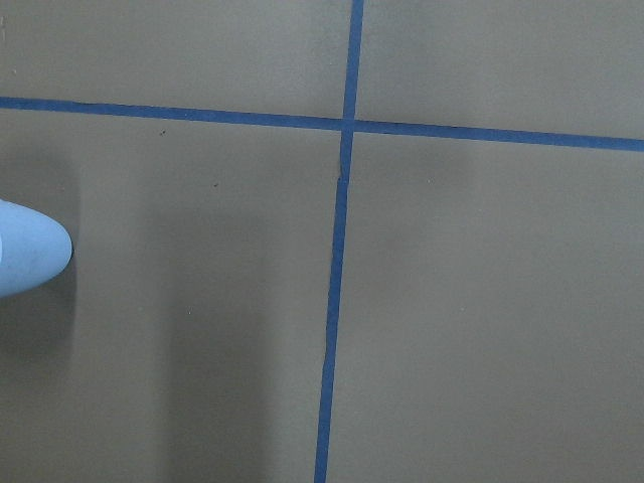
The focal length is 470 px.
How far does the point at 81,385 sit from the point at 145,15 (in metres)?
0.328

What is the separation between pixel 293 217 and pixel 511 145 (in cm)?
19.7

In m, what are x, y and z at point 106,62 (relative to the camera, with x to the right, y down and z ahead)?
(-0.190, -0.155, 0.407)

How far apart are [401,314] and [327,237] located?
9.2cm

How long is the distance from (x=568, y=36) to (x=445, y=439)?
0.360 metres

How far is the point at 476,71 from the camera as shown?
0.399 metres

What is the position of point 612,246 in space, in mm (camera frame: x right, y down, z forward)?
(246, 5, 396)

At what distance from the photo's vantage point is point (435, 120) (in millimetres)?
400

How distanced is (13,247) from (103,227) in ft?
0.313

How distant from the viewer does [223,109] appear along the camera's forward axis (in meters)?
0.404

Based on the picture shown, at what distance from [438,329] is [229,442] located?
8.02 inches

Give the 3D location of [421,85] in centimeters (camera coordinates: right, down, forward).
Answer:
(8.4, -13.3, 40.0)

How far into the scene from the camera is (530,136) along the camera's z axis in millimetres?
398

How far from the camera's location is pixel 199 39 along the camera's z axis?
1.329 ft

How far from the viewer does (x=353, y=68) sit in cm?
40.2

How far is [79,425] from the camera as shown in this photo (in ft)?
1.324

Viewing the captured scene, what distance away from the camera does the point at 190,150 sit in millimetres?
404

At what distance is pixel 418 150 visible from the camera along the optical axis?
400mm
